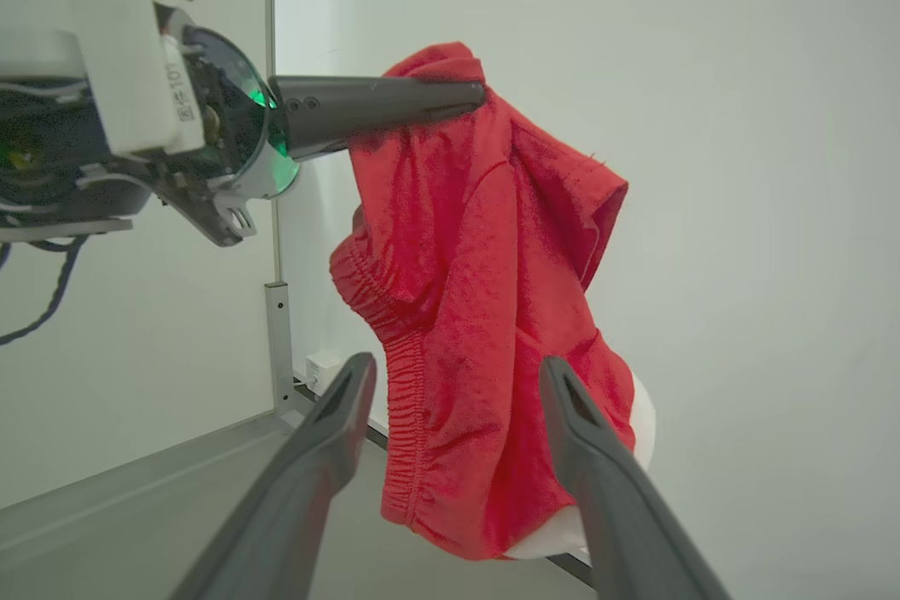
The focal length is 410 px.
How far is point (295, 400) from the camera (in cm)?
101.0
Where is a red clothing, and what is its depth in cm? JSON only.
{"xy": [465, 261], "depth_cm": 15.3}
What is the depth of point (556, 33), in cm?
53.3
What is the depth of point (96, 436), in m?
0.697
